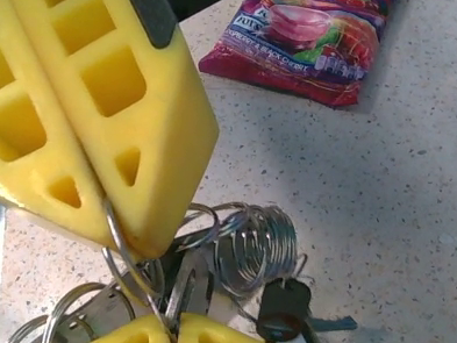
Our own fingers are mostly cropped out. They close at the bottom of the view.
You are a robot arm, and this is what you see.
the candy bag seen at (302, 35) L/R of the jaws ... right
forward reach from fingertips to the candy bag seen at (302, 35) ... 29.7cm
